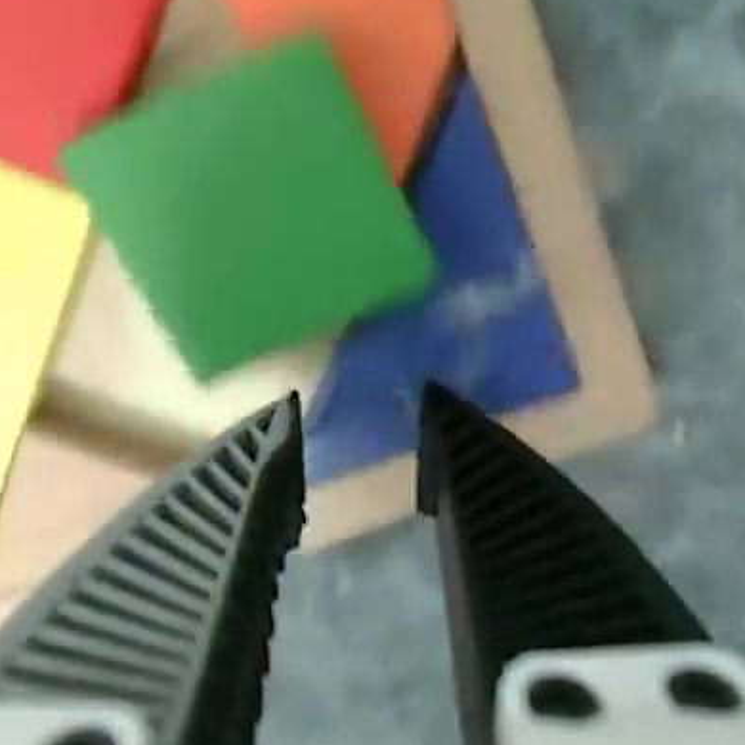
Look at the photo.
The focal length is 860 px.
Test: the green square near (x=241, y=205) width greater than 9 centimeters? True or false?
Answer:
false
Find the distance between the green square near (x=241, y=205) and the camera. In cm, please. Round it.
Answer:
11
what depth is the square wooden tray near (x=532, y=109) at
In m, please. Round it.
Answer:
0.11
